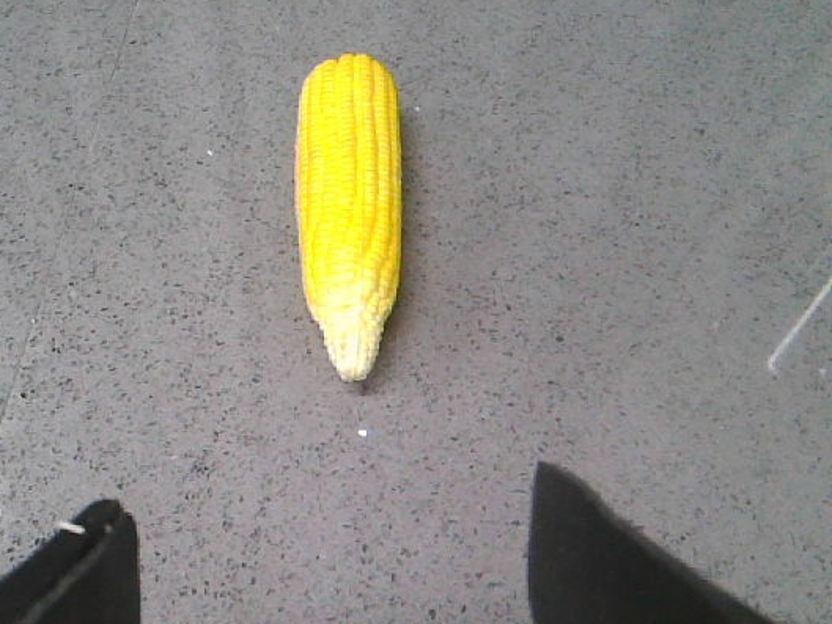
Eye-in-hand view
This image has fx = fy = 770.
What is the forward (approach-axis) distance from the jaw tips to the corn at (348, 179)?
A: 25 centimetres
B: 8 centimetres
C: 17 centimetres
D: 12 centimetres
A
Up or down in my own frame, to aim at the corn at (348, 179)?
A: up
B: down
A
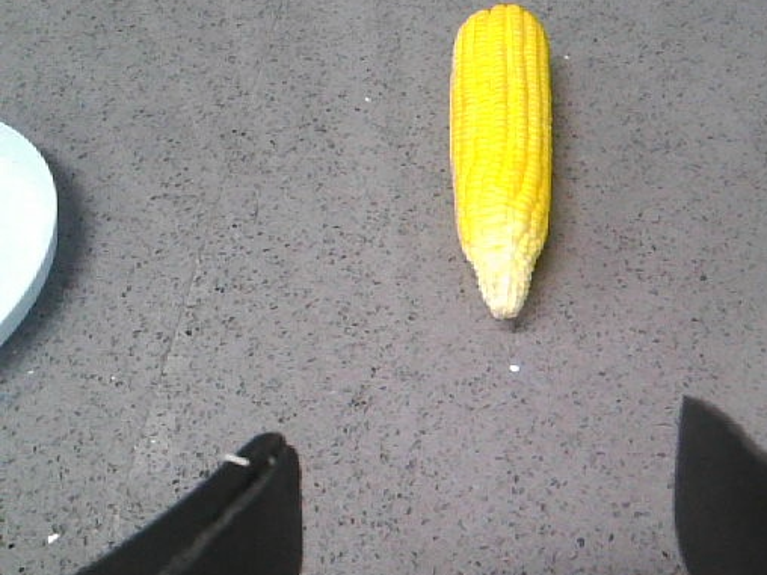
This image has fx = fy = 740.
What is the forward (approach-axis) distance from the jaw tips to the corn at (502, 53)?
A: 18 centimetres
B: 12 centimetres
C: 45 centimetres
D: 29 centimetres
D
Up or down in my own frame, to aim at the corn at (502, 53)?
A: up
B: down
A
